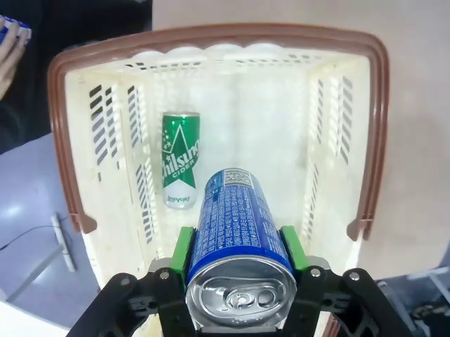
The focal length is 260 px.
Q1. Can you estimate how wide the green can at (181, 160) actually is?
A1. Around 4.6 cm.

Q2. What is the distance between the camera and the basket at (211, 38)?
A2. Around 14.3 cm.

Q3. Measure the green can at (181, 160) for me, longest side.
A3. Around 13.1 cm.

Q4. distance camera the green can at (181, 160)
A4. Around 33.2 cm.

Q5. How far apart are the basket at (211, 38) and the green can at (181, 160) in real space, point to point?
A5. Around 20.6 cm.

